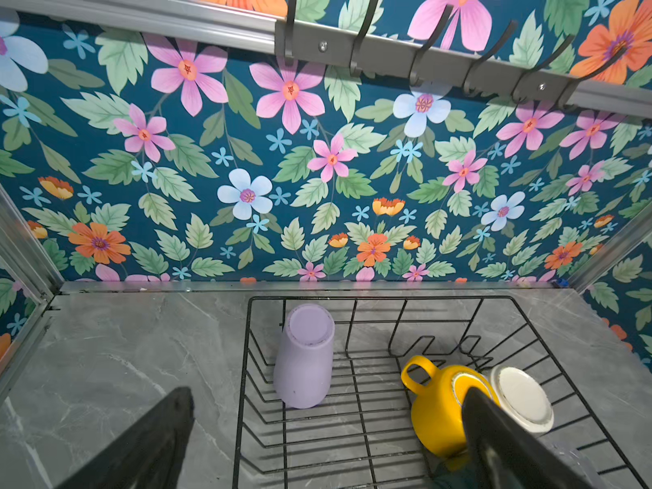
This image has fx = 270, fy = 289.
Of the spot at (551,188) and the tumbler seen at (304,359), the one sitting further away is the spot at (551,188).
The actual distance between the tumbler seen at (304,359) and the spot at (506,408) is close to 10.2 inches.
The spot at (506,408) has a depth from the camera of 13.2 inches.
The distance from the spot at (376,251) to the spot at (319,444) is 13.3 inches.
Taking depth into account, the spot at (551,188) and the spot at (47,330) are 35.9 inches apart.
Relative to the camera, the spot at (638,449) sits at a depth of 17.2 inches.
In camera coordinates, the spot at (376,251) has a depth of 22.7 inches.
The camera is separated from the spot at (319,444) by 14.8 inches.
